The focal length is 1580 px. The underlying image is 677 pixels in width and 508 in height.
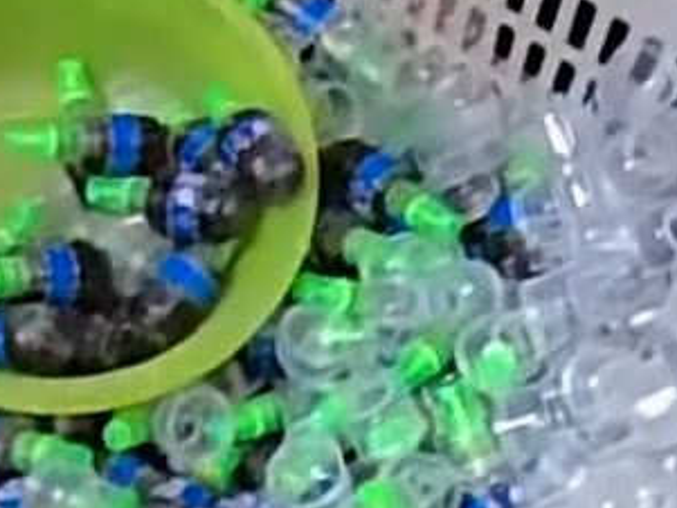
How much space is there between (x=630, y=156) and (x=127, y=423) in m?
0.251

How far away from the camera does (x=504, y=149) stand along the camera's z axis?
0.741 metres

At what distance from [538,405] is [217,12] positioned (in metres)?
0.264

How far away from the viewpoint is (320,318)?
2.328 ft

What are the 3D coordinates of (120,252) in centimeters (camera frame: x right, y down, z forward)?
(-10.1, -0.1, 73.2)

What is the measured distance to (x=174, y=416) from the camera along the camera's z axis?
0.703m

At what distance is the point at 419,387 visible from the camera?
699 mm

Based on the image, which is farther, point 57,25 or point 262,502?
point 57,25

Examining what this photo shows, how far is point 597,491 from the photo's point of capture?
599 mm

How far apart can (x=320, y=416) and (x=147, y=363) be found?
3.05 inches

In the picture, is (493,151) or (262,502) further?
(493,151)

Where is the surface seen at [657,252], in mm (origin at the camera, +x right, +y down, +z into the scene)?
(134, 0, 675)

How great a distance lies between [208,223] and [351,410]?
11.1 centimetres

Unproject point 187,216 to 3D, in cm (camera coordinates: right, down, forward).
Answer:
(-6.8, -1.7, 71.5)

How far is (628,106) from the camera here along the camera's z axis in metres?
0.703

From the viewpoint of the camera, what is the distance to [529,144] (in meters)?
0.725

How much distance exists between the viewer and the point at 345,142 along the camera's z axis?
762 millimetres

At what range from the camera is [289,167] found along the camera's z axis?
690 millimetres

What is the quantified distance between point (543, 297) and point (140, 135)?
0.206 meters

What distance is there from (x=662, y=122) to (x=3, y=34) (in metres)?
0.319
